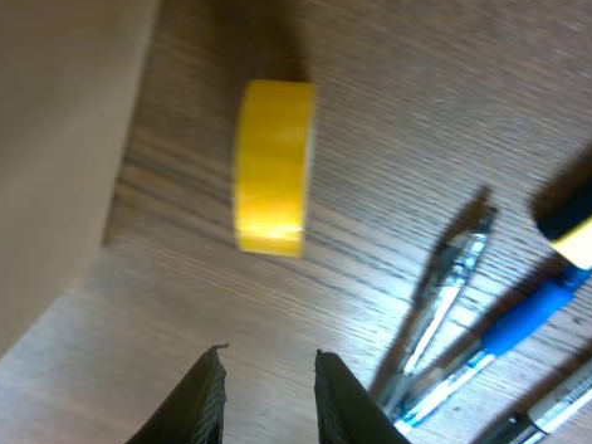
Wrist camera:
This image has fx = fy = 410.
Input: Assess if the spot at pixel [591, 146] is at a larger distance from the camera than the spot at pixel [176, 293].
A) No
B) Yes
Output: A) No
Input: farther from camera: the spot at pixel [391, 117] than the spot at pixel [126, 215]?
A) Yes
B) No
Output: B) No
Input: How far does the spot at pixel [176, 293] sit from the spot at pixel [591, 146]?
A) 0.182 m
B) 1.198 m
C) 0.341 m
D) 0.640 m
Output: A) 0.182 m
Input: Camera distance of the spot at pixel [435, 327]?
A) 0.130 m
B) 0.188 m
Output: B) 0.188 m
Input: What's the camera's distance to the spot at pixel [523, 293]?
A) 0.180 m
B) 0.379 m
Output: A) 0.180 m
